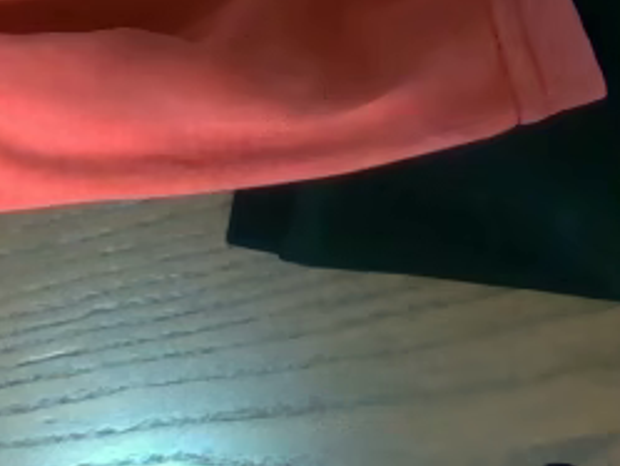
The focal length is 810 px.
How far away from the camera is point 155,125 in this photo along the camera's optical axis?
19.0 cm

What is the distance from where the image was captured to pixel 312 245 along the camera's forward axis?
0.685ft

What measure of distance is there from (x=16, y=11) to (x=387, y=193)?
102mm

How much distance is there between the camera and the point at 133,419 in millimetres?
215

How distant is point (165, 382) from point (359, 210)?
0.068 m

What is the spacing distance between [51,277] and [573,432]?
0.139 metres

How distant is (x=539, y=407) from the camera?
8.62 inches

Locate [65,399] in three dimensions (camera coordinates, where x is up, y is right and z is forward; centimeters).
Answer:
(-4.6, -6.7, 21.4)

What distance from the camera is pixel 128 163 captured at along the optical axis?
0.196 meters

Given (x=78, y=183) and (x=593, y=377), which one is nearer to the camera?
(x=78, y=183)

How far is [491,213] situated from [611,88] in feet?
0.124

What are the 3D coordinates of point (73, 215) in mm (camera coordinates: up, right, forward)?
(5, -63, 208)

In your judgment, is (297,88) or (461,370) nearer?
(297,88)

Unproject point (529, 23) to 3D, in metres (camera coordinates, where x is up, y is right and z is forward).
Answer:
(0.046, 0.046, 0.193)

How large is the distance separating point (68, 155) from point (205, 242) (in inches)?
1.67

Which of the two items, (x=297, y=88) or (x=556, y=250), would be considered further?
(x=556, y=250)

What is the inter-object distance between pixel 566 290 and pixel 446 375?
1.38 inches

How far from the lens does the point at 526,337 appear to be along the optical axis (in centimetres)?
21.7

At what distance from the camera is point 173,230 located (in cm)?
21.0

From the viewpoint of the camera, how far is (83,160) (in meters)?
0.194

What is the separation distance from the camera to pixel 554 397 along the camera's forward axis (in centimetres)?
21.9
